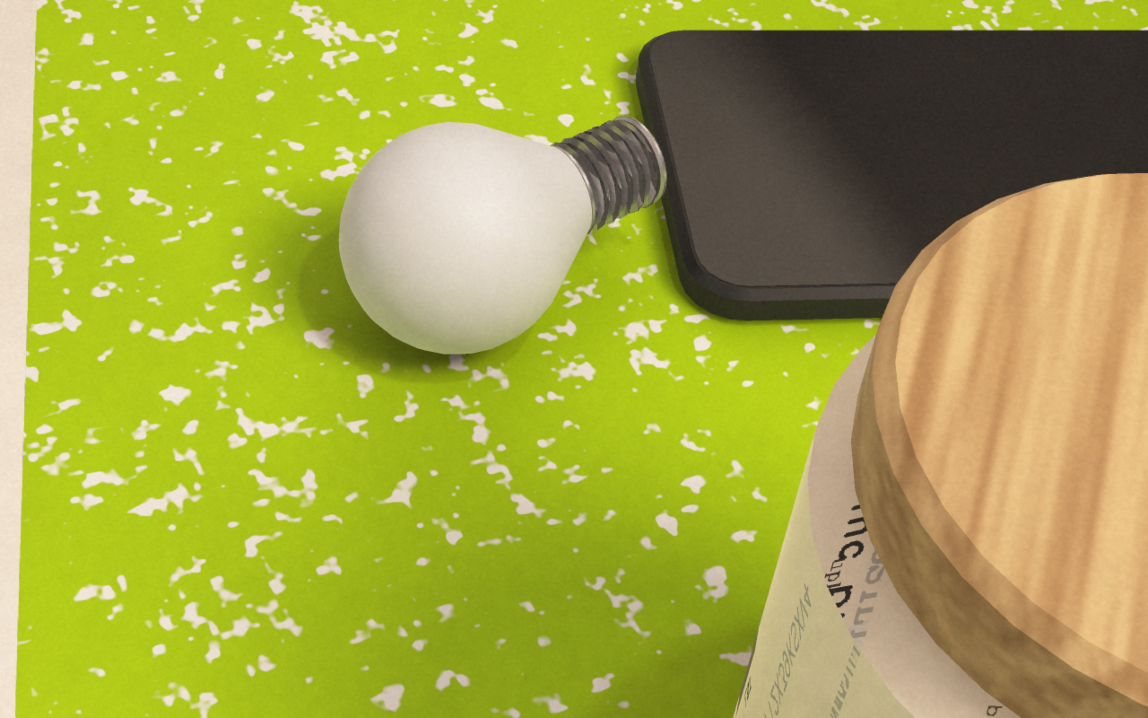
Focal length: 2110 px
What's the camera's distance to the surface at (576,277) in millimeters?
~379 millimetres
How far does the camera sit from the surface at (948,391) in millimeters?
~215 millimetres
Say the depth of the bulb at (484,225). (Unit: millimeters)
~336 millimetres
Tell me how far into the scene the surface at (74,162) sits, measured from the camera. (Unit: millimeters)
~386 millimetres
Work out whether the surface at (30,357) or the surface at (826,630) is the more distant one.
the surface at (30,357)
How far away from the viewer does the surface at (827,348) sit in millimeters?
~373 millimetres
